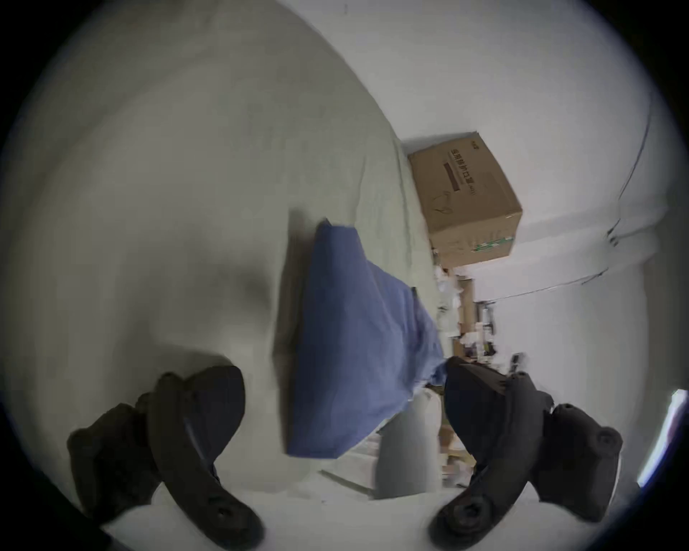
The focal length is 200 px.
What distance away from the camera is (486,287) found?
2419mm

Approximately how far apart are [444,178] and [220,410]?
119.1 centimetres

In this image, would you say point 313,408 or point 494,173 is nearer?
point 313,408

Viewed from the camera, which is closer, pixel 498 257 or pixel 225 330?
pixel 225 330

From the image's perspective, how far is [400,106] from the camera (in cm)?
79.1

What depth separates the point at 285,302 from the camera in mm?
126

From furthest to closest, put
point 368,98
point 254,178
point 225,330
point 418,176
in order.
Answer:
point 418,176 > point 368,98 > point 254,178 > point 225,330

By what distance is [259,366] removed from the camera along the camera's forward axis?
10.0 centimetres

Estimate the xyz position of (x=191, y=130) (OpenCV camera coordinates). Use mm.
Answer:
(-91, -87, 77)

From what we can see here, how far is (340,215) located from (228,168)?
0.12 m

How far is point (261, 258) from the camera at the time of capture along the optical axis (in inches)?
4.54

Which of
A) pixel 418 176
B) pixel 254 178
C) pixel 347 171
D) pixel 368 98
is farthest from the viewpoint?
pixel 418 176

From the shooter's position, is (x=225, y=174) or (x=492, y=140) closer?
(x=225, y=174)

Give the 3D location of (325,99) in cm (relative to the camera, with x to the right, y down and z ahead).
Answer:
(-3.1, -27.7, 23.9)

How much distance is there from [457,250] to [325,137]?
1064mm

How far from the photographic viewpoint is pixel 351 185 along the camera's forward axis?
245mm

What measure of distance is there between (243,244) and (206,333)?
5.3 centimetres

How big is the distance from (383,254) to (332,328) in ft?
0.67

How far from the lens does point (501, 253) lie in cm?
103.5

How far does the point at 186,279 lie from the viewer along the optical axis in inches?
2.96

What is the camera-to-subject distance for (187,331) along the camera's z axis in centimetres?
7.1

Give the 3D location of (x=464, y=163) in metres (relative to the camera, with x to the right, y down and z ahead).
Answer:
(0.650, -0.619, 0.879)

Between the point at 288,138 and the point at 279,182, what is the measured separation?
2.29 inches
